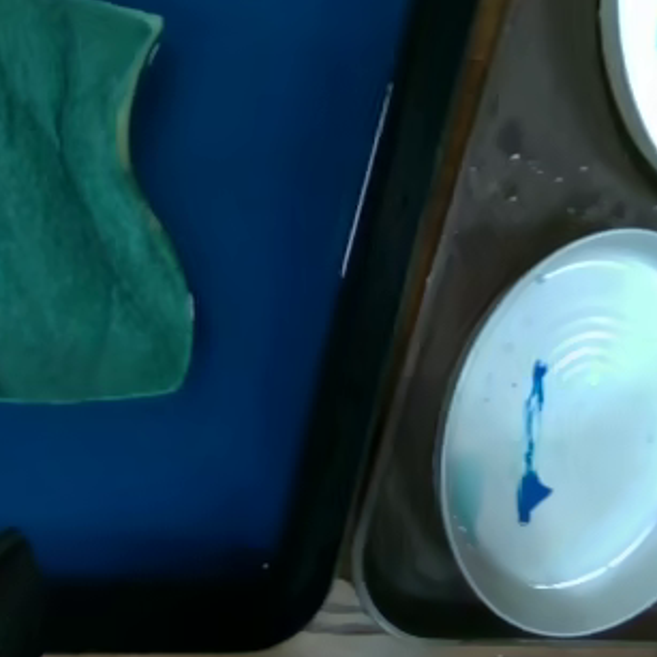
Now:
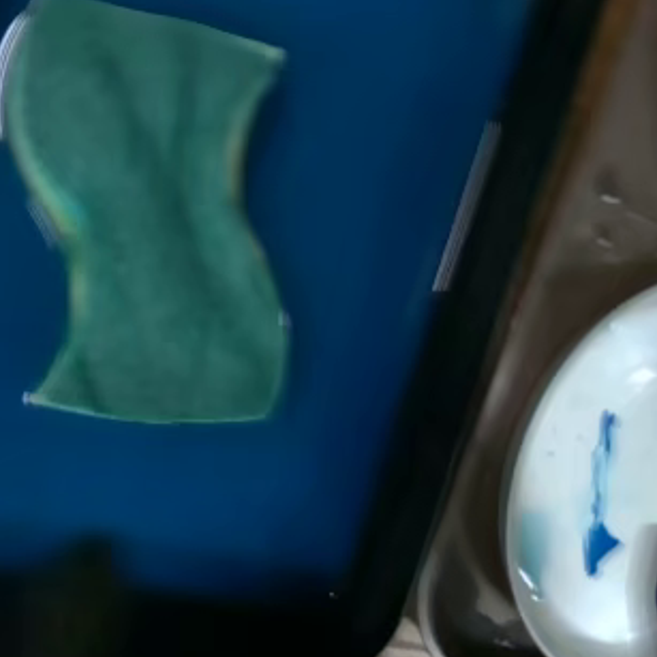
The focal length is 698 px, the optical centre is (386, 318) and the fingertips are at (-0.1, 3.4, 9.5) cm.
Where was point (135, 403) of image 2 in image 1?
[38, 384]
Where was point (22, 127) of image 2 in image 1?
out of view
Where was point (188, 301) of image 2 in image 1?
[85, 276]
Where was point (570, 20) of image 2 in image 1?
out of view
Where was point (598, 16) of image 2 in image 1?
out of view
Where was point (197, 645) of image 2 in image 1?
[127, 626]
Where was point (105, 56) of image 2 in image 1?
out of view
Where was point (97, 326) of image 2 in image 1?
out of view
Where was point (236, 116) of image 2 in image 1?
[119, 86]
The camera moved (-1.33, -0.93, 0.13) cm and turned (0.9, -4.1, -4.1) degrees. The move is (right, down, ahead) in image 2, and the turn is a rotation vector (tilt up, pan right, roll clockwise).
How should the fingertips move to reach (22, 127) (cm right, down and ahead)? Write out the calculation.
Match in image 1: out of view, so can't triangulate
Depth ≈ 18.2 cm
Right of the camera = (x − centre x) × depth ÷ focal length = (22 − 386) × 18.2 ÷ 698 = -9.5 cm
Down from the camera = (y − centre y) × depth ÷ focal length = (127 − 318) × 18.2 ÷ 698 = -5.0 cm
From the fingertips = (right, down, depth) − fingertips = (-9.5, -5.0, 18.2) − (-0.1, 3.4, 9.5) = (-9.4, -8.4, 8.7) cm
Would closing now pinch that exact spot? no
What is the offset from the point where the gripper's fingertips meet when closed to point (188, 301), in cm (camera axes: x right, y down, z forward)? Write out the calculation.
Match in image 1: (85, 276)
Lens distortion: small
Corrected for the turn = (85, 276) rotated by (-0.9, 4.1, 4.1) degrees = (146, 269)
Shift in x = 146 − 188 = -42 px
Pixels from centre = 146 − 386 = -240 px
Depth = (focal length × move right − pixels from centre × move ahead) ÷ shift = (698 × (-1.33) − (-240) × 0.13) ÷ (-42) = (-928.34 − (-31.2)) ÷ (-42) = -897.14 ÷ (-42) = 21.4 cm
Right of the camera = (x − centre x) × depth ÷ focal length = (188 − 386) × 21.4 ÷ 698 = -6.1 cm
Down from the camera = (y − centre y) × depth ÷ focal length = (301 − 318) × 21.4 ÷ 698 = -0.5 cm
From the fingertips = (right, down, depth) − fingertips = (-6.1, -0.5, 21.4) − (-0.1, 3.4, 9.5) = (-6.0, -3.9, 11.9) cm
Would closing now pinch that exact spot? no
